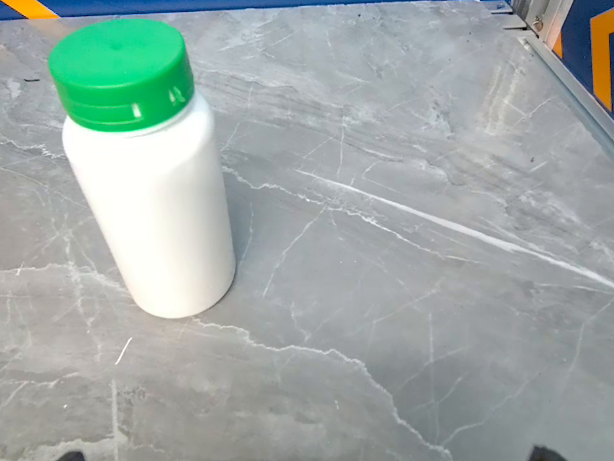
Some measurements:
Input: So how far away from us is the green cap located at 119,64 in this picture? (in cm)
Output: Estimated at 12.7 cm.
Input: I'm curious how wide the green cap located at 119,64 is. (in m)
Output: 0.037 m or so.
